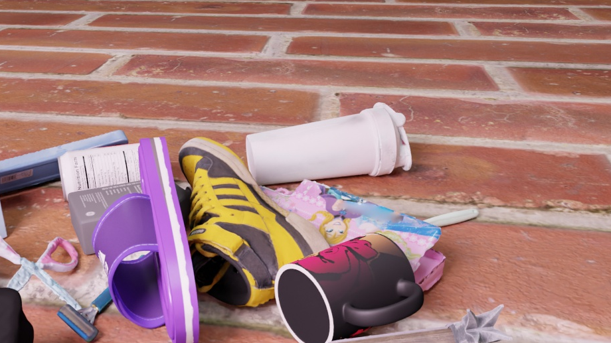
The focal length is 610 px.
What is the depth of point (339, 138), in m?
0.80
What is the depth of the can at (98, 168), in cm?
81.1
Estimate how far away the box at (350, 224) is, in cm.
67.3
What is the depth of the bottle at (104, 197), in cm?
74.3
